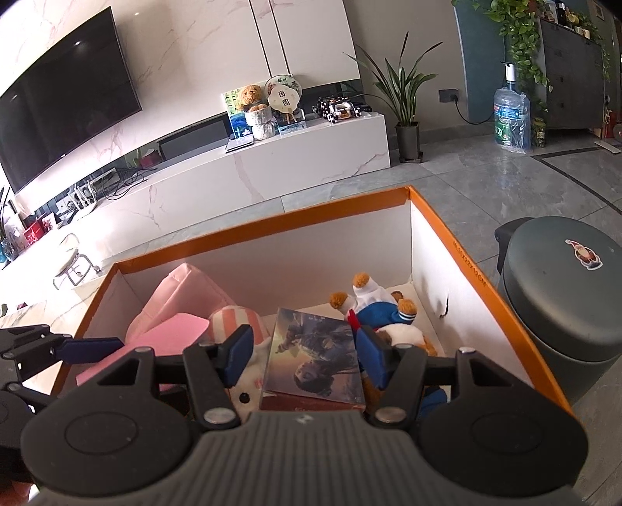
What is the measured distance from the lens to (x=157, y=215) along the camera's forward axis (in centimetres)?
144.4

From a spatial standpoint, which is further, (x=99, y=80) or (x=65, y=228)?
(x=65, y=228)

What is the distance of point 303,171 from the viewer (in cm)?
145.5

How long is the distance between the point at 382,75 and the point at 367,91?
7.51 inches

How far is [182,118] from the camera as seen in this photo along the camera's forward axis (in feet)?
4.586

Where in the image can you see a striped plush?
(236, 318)

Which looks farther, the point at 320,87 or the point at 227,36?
the point at 320,87

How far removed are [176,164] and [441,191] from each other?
1.427 metres

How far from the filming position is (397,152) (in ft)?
5.392

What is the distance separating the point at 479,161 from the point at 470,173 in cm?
20.0

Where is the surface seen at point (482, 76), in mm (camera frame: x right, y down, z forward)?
(1239, -1300, 1454)

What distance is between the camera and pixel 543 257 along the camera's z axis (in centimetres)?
27.8

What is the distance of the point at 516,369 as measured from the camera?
11.3 centimetres

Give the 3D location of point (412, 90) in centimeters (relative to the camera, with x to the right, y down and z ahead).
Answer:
(56.2, -90.7, 127.1)

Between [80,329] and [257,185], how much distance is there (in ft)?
4.448

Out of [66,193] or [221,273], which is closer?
[221,273]

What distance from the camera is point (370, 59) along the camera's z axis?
4.242 feet

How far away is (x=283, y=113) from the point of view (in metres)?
1.387
